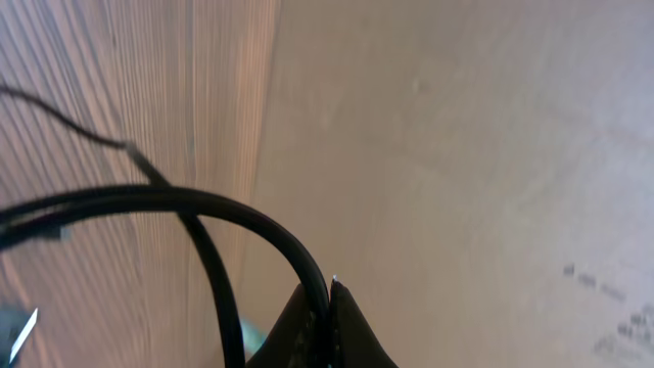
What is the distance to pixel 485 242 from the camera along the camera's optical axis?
0.487 meters

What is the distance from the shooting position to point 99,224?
36.6 cm

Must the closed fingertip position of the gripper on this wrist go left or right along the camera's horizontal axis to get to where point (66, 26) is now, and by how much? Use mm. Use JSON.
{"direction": "left", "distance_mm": 200}

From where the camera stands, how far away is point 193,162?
46.1cm

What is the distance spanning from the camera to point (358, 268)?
62.6 cm

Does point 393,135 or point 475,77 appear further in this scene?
point 393,135

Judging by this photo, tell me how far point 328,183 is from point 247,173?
0.504ft

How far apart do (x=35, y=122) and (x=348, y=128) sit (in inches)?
14.42

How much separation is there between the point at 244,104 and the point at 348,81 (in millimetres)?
160

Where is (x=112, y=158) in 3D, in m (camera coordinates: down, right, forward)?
(-0.027, -0.224, 0.344)

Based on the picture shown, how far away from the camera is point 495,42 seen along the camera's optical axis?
379 millimetres

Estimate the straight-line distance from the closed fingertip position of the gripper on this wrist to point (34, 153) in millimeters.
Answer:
308

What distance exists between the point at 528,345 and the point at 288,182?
18.85 inches

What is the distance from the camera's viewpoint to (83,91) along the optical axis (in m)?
0.285

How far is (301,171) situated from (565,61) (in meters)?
0.398

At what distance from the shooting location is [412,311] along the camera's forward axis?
608 mm

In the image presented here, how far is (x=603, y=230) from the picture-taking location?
0.409 meters

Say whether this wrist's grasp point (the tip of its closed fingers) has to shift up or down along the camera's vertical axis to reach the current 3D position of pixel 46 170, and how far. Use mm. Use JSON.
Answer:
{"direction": "up", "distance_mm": 46}

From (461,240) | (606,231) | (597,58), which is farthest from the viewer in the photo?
(461,240)

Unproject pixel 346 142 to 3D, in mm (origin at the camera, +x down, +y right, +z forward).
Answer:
(-66, 30, 524)

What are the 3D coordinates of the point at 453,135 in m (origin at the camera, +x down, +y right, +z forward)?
(-0.066, 0.168, 0.445)

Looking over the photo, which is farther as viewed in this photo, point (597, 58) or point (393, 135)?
point (393, 135)

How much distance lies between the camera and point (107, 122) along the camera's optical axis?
1.046 feet

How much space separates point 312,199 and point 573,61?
1.376 ft

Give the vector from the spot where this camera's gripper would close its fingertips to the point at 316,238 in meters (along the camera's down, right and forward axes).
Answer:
(0.071, -0.022, 0.549)

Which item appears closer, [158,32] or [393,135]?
[158,32]

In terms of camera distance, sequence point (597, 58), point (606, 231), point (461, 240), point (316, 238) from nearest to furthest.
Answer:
point (597, 58)
point (606, 231)
point (461, 240)
point (316, 238)
